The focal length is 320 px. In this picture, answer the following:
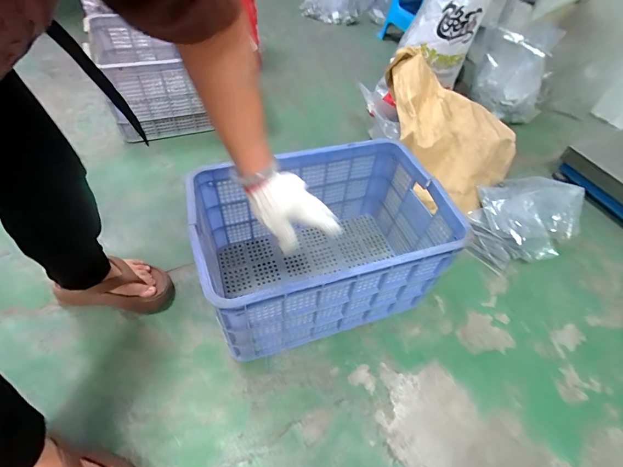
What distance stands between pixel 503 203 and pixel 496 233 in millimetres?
98

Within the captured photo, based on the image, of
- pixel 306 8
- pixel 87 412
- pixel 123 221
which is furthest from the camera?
pixel 306 8

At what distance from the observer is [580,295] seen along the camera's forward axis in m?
0.905

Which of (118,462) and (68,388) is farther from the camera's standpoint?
(68,388)

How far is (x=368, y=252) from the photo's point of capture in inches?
36.77

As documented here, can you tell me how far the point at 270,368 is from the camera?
0.717 metres

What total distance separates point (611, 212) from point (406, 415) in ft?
3.251

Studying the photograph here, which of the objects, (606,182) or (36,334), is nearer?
(36,334)

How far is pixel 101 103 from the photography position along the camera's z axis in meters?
1.243

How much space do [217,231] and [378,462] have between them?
0.626m

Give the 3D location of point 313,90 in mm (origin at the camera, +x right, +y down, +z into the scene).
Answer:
(9, -661, 1496)

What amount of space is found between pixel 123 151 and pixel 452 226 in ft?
3.655

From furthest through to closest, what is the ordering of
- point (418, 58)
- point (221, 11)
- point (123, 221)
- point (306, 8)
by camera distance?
point (306, 8) > point (418, 58) > point (123, 221) > point (221, 11)

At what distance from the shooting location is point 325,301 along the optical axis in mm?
644

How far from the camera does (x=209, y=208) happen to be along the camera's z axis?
0.771 meters

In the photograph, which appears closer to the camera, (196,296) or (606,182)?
(196,296)

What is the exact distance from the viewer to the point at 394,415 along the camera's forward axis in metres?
0.687

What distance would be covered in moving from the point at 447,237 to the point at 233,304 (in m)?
0.473

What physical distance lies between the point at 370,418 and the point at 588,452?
0.456 meters

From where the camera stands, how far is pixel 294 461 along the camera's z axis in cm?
62.0

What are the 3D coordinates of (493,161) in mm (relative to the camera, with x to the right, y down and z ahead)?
(577, -228, 1022)

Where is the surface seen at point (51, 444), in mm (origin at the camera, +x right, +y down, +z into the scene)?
(-438, 356, 545)

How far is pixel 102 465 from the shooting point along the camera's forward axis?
1.812 feet
